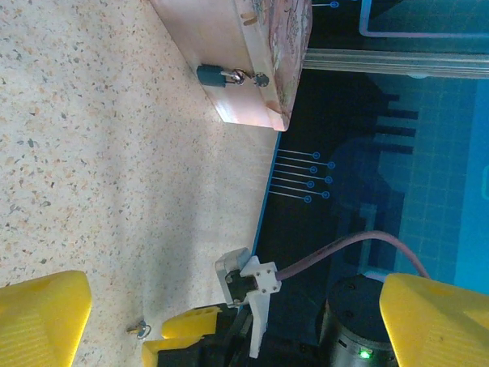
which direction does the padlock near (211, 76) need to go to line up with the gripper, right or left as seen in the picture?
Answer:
Right
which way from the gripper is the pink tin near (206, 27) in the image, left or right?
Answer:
Left
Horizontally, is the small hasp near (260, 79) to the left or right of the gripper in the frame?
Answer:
Right
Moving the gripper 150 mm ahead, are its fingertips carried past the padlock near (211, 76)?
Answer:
Nope
